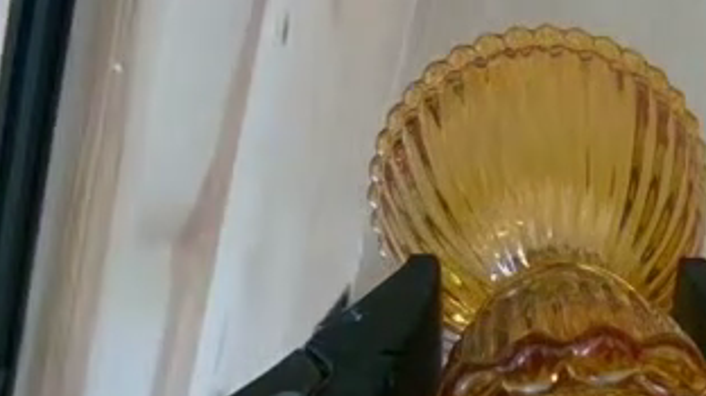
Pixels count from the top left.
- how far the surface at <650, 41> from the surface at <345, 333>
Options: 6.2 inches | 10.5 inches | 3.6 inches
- 6.2 inches
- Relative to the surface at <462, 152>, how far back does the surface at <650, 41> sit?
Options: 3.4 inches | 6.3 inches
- 3.4 inches
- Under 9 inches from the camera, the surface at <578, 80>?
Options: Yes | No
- Yes
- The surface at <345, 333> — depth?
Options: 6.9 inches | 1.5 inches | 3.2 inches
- 3.2 inches
